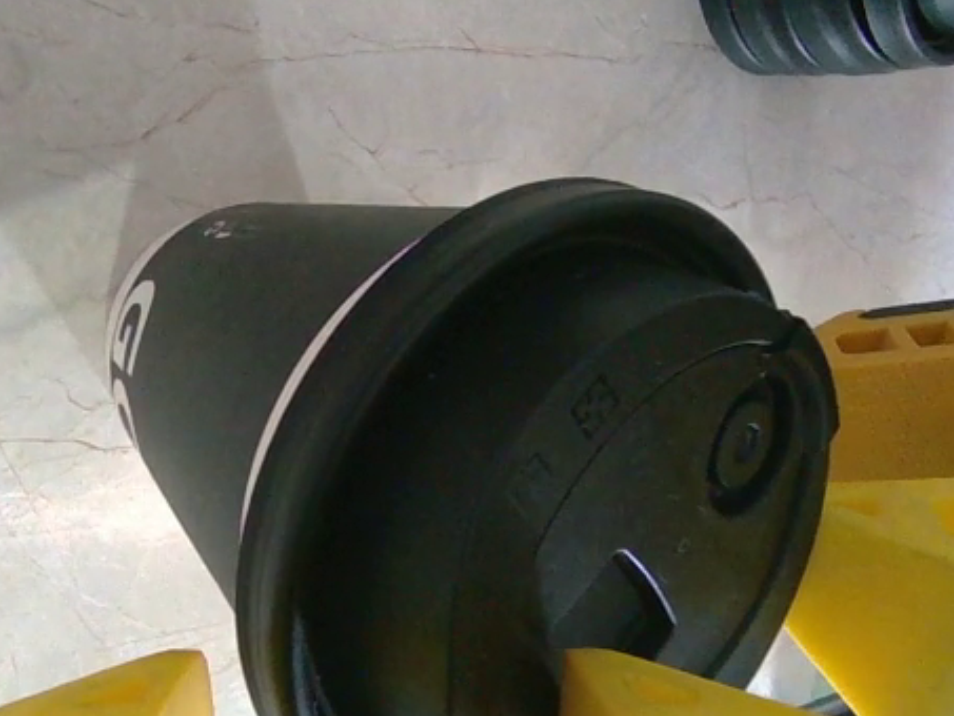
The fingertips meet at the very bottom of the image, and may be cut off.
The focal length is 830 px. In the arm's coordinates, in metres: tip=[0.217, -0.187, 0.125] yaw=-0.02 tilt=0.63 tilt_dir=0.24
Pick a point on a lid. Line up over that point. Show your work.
Lid: pixel (639, 485)
Where the gripper would land: (380, 694)
Error right in the image ~ 0.025 m
Error up in the image ~ 0.023 m
Image right, in the arm's axes = (cos(yaw), sin(yaw)) = (cos(-0.02), sin(-0.02)) = (1.000, -0.020)
Image up, in the arm's axes = (-sin(yaw), cos(yaw)) = (0.020, 1.000)
Move = error right * image right + error up * image up = 0.025 * (1.000, -0.020) + 0.023 * (0.020, 1.000) = (0.025, 0.022) m
Target = tip + move = (0.217, -0.187) + (0.025, 0.022) = (0.242, -0.165) m
Distance to move = sqrt(0.025**2 + 0.022**2) = 0.033 m
Lined up before the move (within 0.02 m)? 0.033 >= 0.02, so no
